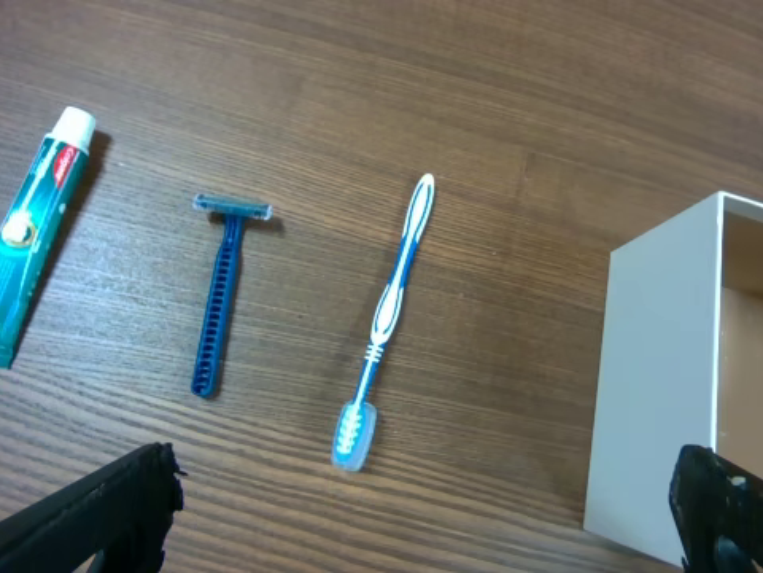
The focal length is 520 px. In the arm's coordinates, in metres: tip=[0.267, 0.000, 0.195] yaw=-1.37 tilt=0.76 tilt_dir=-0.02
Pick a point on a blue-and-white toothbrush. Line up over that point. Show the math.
Blue-and-white toothbrush: pixel (356, 422)
Where the gripper would land: (349, 446)
Offset right in the image ~ 0.004 m
Offset up in the image ~ 0.013 m
Image right, in the arm's axes = (cos(yaw), sin(yaw)) = (cos(-1.37), sin(-1.37)) = (0.199, -0.980)
Image up, in the arm's axes = (-sin(yaw), cos(yaw)) = (0.980, 0.199)
Move = offset right * image right + offset up * image up = 0.004 * (0.199, -0.980) + 0.013 * (0.980, 0.199) = (0.014, -0.001) m
New position = tip + move = (0.267, 0.000) + (0.014, -0.001) = (0.281, -0.001) m
Distance to move = sqrt(0.014**2 + (-0.001)**2) = 0.014 m
Lined up to begin with (within 0.02 m)? 0.014 < 0.02, so yes
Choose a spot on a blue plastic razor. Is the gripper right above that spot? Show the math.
Blue plastic razor: pixel (240, 212)
Where the gripper would land: (349, 446)
Offset right in the image ~ -0.069 m
Offset up in the image ~ 0.127 m
Image right, in the arm's axes = (cos(yaw), sin(yaw)) = (cos(-1.37), sin(-1.37)) = (0.199, -0.980)
Image up, in the arm's axes = (-sin(yaw), cos(yaw)) = (0.980, 0.199)
Move = offset right * image right + offset up * image up = -0.069 * (0.199, -0.980) + 0.127 * (0.980, 0.199) = (0.111, 0.093) m
New position = tip + move = (0.267, 0.000) + (0.111, 0.093) = (0.378, 0.093) m
Distance to move = sqrt(0.111**2 + 0.093**2) = 0.145 m
Lined up (within 0.02 m)? 0.145 >= 0.02, so no
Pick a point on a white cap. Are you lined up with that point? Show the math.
White cap: pixel (73, 126)
Where the gripper would land: (349, 446)
Offset right in the image ~ -0.162 m
Offset up in the image ~ 0.168 m
Image right, in the arm's axes = (cos(yaw), sin(yaw)) = (cos(-1.37), sin(-1.37)) = (0.199, -0.980)
Image up, in the arm's axes = (-sin(yaw), cos(yaw)) = (0.980, 0.199)
Move = offset right * image right + offset up * image up = -0.162 * (0.199, -0.980) + 0.168 * (0.980, 0.199) = (0.132, 0.192) m
New position = tip + move = (0.267, 0.000) + (0.132, 0.192) = (0.399, 0.192) m
Distance to move = sqrt(0.132**2 + 0.192**2) = 0.233 m
Lined up (within 0.02 m)? 0.233 >= 0.02, so no
